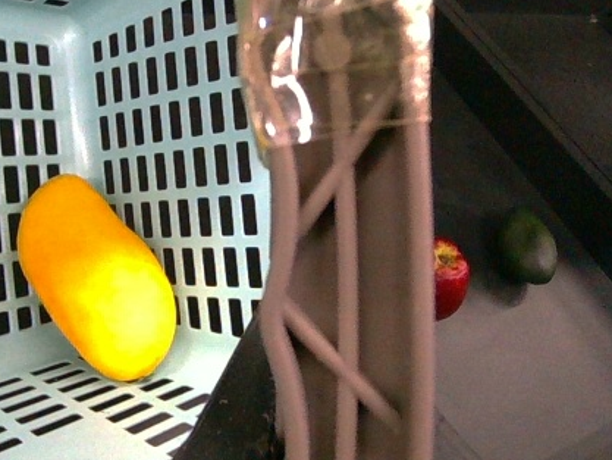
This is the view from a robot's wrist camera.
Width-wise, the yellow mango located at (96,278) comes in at 58 mm.
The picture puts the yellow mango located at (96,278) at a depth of 284 mm.
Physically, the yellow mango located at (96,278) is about 110 mm in length.
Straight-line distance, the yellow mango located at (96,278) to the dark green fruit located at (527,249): 567 mm.
